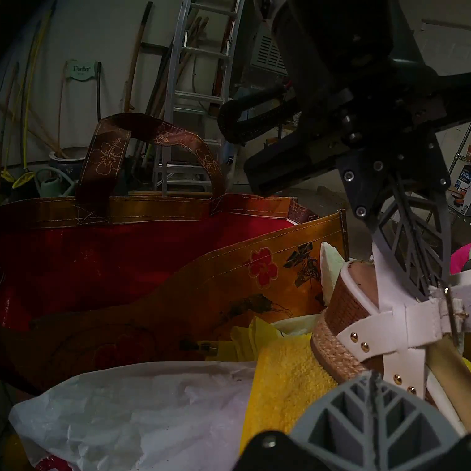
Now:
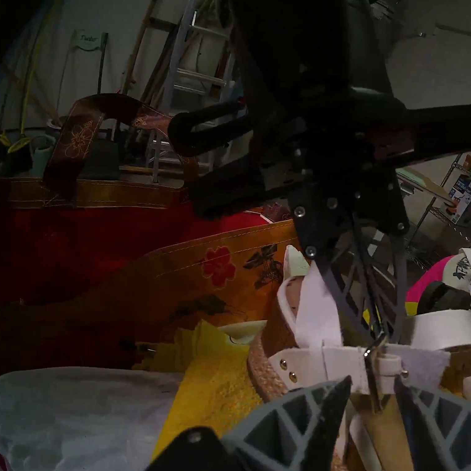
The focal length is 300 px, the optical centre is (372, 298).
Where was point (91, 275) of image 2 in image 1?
[131, 289]
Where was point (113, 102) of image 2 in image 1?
[134, 120]
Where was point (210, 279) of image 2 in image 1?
[256, 279]
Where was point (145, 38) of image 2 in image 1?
[138, 64]
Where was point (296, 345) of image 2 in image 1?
[367, 314]
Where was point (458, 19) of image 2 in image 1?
[444, 12]
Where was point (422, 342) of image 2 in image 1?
moved
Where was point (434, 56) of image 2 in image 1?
[424, 51]
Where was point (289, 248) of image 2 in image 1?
[324, 245]
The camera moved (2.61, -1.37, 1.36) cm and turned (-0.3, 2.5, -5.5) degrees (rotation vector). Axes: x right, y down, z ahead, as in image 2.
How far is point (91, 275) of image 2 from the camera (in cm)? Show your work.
Match in image 1: (131, 289)
Lens distortion: too large to triangulate
Depth ≈ 28.6 cm
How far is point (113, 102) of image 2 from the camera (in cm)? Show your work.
Match in image 1: (134, 120)
Lens distortion: too large to triangulate
Depth ≈ 29.0 cm
